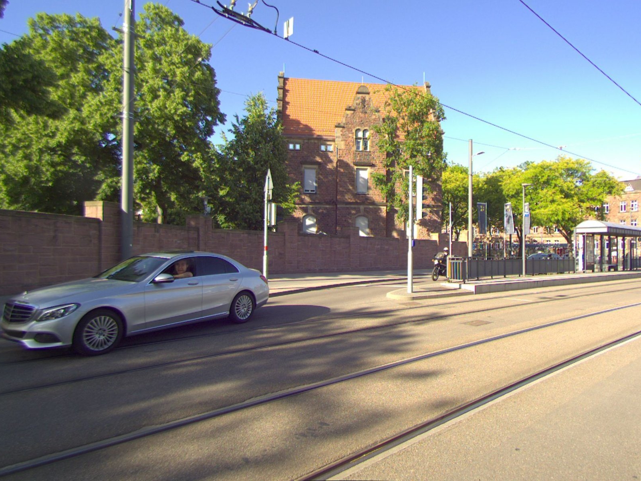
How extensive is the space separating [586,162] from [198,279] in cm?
5277

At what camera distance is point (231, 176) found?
2368 centimetres

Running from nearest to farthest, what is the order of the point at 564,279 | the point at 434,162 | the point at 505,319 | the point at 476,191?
the point at 505,319
the point at 564,279
the point at 434,162
the point at 476,191

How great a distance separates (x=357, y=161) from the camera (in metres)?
40.3

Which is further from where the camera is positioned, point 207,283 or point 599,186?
point 599,186

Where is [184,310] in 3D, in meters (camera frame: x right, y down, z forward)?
(-2.38, 1.18, 7.11)

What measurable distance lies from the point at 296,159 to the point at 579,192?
34192 millimetres

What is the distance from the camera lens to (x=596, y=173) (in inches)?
1782

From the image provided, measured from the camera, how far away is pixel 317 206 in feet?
134

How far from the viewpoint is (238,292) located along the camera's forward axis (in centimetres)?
822

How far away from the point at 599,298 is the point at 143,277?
41.9ft

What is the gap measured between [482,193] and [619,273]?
3712 cm

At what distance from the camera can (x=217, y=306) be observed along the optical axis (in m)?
7.78

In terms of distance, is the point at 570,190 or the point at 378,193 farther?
the point at 570,190

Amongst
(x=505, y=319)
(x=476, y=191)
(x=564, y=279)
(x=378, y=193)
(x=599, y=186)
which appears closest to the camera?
(x=505, y=319)

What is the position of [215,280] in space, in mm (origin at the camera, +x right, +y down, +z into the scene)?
(-2002, 743, 7728)

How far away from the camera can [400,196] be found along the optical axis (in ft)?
136

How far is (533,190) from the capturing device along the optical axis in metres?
48.2

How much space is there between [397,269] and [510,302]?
13.7 meters

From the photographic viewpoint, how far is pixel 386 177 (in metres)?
41.2

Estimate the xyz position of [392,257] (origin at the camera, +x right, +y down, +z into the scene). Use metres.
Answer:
(5.01, 1.17, 27.09)

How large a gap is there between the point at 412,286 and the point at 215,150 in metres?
14.3

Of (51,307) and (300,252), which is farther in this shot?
(300,252)
